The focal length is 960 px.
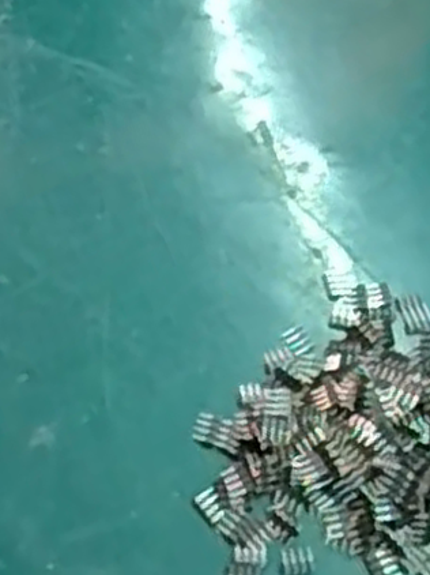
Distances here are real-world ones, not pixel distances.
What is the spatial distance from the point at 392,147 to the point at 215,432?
134mm

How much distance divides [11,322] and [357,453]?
0.120 m

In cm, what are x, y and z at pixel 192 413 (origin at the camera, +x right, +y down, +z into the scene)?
(-0.7, 4.0, 30.9)

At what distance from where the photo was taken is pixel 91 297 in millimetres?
326

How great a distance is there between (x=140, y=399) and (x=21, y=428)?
0.128 ft

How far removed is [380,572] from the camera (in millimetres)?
292

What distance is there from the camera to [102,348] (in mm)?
318

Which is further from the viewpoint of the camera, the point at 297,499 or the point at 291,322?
the point at 291,322

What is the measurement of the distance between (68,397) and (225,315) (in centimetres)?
5.9

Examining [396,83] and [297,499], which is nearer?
[297,499]

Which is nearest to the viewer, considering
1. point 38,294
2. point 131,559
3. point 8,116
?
point 131,559

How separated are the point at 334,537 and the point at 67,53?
20.8 cm

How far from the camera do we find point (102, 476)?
0.980ft

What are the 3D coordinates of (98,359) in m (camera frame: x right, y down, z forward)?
(-0.038, 0.023, 0.316)

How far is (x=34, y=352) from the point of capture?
316mm

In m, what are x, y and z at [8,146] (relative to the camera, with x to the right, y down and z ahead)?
(-0.076, -0.052, 0.352)

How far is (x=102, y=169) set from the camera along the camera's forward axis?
35.4cm

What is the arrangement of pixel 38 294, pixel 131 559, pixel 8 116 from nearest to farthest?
pixel 131 559
pixel 38 294
pixel 8 116

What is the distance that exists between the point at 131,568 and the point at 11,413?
61 mm

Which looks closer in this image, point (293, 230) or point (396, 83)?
point (293, 230)

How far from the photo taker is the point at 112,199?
34.8 centimetres

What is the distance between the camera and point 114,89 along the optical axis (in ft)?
1.217

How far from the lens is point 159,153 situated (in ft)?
1.175
